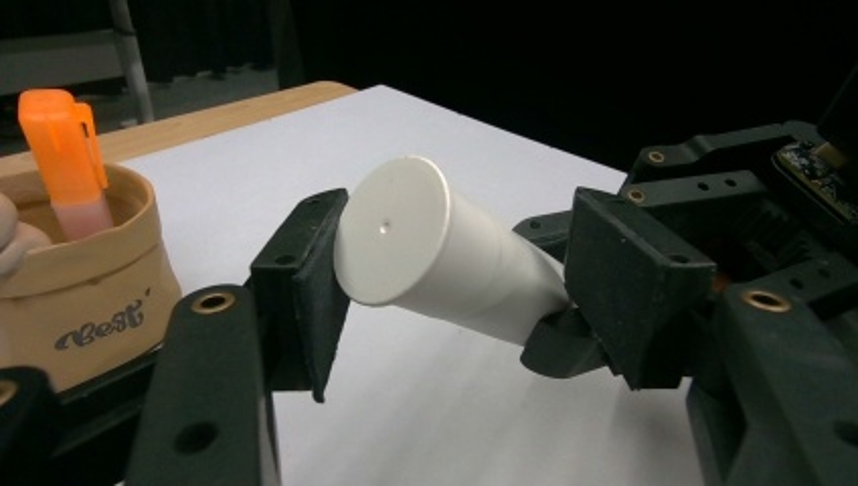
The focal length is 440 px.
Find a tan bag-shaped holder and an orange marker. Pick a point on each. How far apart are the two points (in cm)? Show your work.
Tan bag-shaped holder: pixel (90, 294), depth ≈ 17.9 cm
Orange marker: pixel (55, 118), depth ≈ 15.0 cm
Offset across the image ≈ 6.5 cm
Depth offset = 17.9 - 15.0 = 2.9 cm
Straight-line distance = sqrt(offset across the image^2 + depth offset^2) = sqrt(6.5^2 + 2.9^2) = 7.1 cm
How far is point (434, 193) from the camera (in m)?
0.076
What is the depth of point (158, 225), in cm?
20.1
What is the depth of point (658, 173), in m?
0.142
